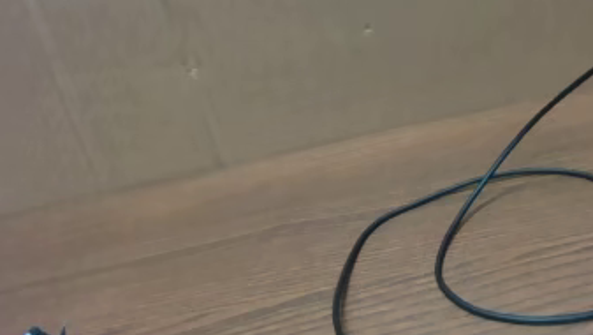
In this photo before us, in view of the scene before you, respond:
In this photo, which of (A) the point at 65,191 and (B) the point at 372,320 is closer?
(B) the point at 372,320

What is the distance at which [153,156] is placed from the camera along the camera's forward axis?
26.93 inches

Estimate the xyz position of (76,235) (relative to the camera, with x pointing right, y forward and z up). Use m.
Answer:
(-0.228, 0.625, -0.071)

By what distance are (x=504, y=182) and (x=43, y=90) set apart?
1.650ft

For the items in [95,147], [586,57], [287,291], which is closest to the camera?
[287,291]

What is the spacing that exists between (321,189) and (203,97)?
185 millimetres

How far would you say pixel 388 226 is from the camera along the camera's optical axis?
467mm

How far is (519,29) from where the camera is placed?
581 mm

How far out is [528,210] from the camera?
0.43m

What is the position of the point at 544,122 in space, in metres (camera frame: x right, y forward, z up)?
(0.250, 0.550, 0.045)

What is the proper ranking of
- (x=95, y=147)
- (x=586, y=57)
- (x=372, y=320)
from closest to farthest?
(x=372, y=320) < (x=586, y=57) < (x=95, y=147)

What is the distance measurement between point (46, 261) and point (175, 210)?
130mm

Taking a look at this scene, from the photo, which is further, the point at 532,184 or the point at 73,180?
the point at 73,180

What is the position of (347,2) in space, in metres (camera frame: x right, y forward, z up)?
(0.054, 0.587, 0.171)

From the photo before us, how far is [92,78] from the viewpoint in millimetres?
650

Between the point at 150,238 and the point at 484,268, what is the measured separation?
325 millimetres

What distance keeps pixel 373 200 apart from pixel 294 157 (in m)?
0.16

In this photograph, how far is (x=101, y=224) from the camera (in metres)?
0.63

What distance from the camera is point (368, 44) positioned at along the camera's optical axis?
0.60m

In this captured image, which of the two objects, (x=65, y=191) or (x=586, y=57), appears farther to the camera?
(x=65, y=191)

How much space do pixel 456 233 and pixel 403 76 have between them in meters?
0.24

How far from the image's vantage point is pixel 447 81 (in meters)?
0.61

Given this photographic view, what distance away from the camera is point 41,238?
2.100 ft
